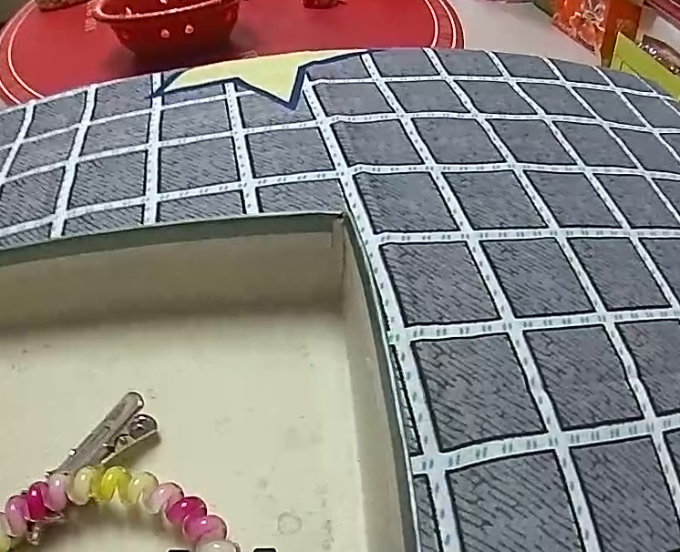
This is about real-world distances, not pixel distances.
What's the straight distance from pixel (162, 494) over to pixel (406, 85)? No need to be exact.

Close to 246 millimeters.

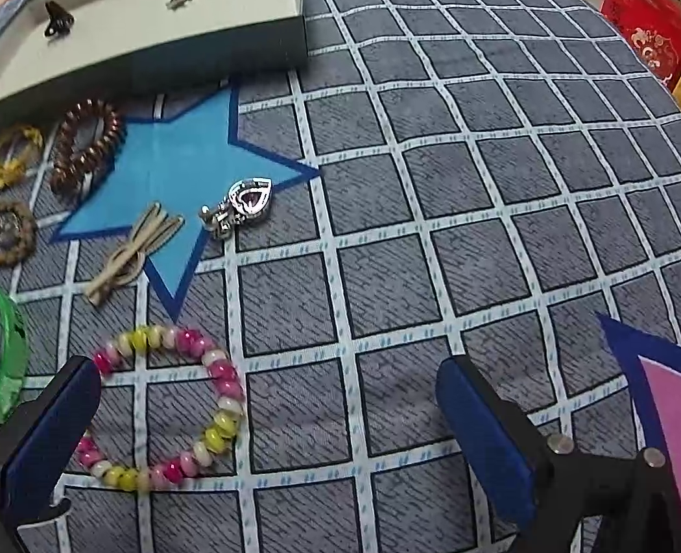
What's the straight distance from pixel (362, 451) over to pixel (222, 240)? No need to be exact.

Close to 100 millimeters.

